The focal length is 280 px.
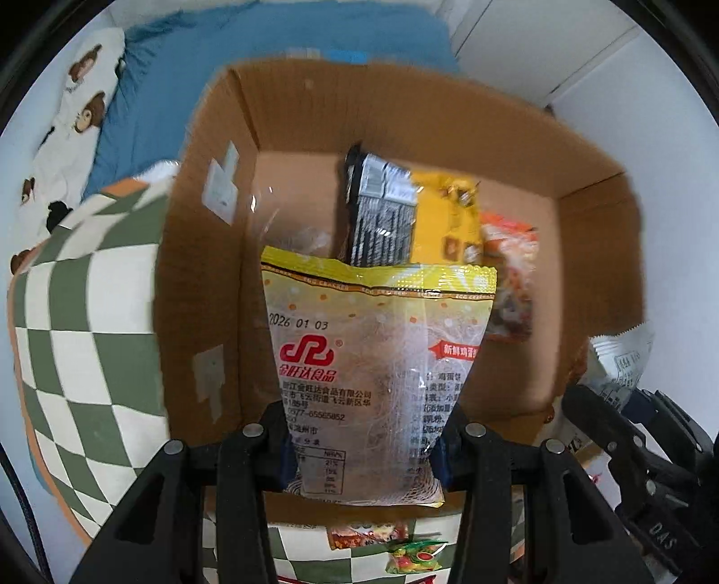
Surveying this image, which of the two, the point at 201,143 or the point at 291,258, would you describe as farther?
the point at 201,143

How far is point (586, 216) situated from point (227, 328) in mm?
350

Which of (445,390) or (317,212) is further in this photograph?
(317,212)

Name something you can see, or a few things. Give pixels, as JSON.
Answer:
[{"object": "clear egg-cracker bag", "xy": [377, 359]}]

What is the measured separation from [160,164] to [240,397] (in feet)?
0.610

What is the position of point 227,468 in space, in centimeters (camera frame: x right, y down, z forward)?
(-3.4, 4.3, 5.7)

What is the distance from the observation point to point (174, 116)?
0.328 ft

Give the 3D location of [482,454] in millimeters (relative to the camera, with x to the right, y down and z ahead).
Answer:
(34, 42, 63)

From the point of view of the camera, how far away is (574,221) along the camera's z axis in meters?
0.222

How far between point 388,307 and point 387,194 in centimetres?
13.4

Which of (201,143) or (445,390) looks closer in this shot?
(445,390)

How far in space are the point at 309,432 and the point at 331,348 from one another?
0.028 metres

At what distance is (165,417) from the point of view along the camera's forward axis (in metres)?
0.104

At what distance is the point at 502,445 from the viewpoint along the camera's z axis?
65mm

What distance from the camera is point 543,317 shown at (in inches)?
9.62

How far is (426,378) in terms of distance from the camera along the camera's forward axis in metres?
0.078

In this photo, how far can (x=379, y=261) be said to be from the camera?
0.605 feet

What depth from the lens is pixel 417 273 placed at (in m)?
0.081
